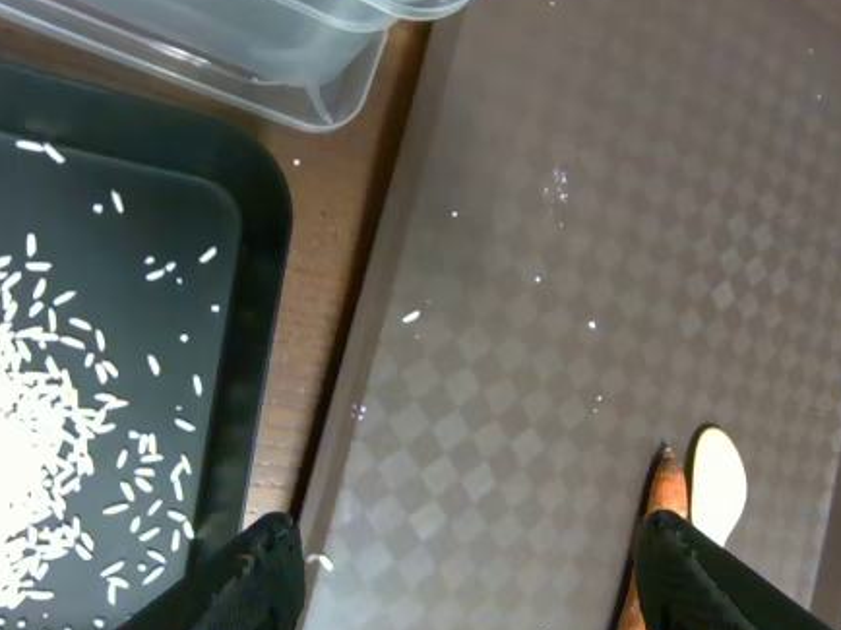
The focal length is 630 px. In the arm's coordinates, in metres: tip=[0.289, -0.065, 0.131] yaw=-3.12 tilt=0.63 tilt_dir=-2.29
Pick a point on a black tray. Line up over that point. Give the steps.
Black tray: pixel (181, 161)
Spot straight below the gripper: (287, 412)
Gap right in the picture ~ -0.034 m
Gap up in the picture ~ 0.082 m
Picture right, in the arm's axes = (cos(yaw), sin(yaw)) = (cos(-3.12), sin(-3.12)) = (-1.000, -0.022)
Picture up, in the arm's axes = (-sin(yaw), cos(yaw)) = (0.022, -1.000)
Move = gap right * picture right + gap up * picture up = -0.034 * (-1.000, -0.022) + 0.082 * (0.022, -1.000) = (0.036, -0.081) m
New position = tip + move = (0.289, -0.065) + (0.036, -0.081) = (0.325, -0.146) m
Distance to move = sqrt(0.036**2 + (-0.081)**2) = 0.089 m
Lined up before the move (within 0.02 m)? 0.089 >= 0.02, so no
